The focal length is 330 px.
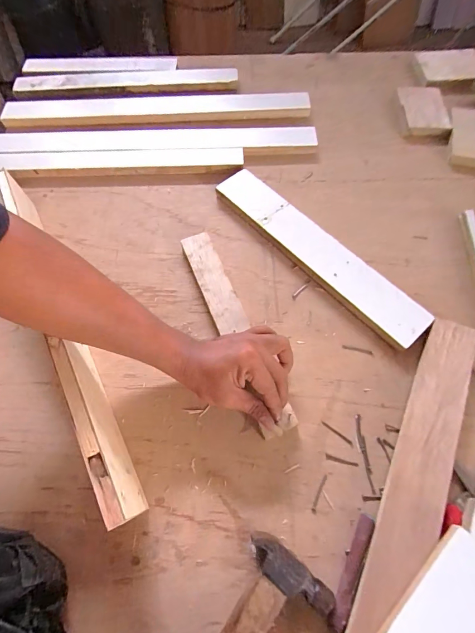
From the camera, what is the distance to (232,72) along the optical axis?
0.632m

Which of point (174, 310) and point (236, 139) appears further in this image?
point (236, 139)

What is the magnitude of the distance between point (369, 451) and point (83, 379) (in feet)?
1.116

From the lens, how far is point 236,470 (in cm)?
38.5

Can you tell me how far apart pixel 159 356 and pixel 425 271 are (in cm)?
39.6

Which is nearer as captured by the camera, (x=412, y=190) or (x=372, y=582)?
(x=372, y=582)

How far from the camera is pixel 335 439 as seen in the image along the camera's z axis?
1.291 feet

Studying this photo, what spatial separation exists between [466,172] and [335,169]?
21.4 centimetres

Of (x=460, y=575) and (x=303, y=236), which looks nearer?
(x=460, y=575)

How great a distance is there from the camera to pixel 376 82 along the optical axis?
24.80 inches

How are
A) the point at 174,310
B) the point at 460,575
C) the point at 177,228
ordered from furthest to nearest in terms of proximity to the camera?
1. the point at 177,228
2. the point at 174,310
3. the point at 460,575

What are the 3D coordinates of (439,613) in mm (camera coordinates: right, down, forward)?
(176, 259, 288)

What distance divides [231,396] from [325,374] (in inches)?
5.41

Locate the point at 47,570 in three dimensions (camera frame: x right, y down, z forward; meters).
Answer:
(-0.179, 0.241, 0.312)

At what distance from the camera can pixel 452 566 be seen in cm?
30.3

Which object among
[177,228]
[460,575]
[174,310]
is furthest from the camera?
[177,228]

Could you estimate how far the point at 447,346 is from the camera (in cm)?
41.2

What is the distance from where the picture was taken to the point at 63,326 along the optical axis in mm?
334

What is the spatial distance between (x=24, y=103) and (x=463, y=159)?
0.787 m

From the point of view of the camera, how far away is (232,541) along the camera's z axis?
356 millimetres

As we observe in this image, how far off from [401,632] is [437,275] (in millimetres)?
412

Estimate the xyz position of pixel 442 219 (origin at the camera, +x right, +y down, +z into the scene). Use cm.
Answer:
(31.6, -14.9, 50.9)

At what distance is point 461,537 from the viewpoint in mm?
314
